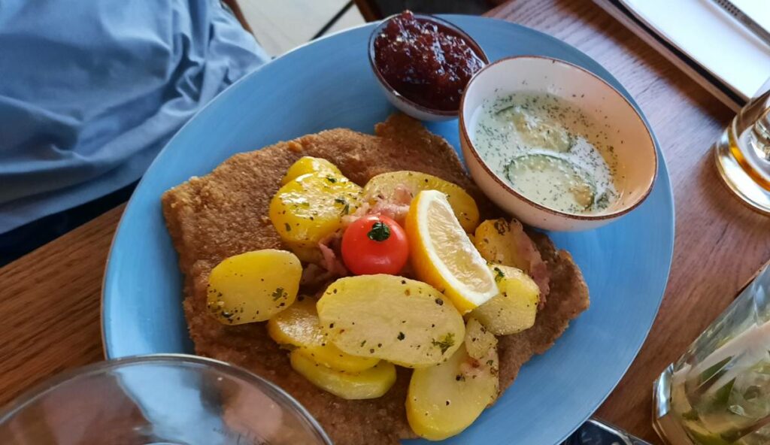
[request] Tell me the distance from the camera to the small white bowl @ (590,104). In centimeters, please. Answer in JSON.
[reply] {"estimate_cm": 52.5}
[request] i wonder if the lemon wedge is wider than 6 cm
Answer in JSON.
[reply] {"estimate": false}
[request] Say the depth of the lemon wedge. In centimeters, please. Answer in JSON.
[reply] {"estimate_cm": 44.1}
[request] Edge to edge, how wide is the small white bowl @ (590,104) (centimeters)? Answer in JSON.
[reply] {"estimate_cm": 11.2}
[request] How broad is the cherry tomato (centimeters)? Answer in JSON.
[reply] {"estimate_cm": 3.0}
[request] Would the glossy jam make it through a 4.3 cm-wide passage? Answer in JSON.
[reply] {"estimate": false}
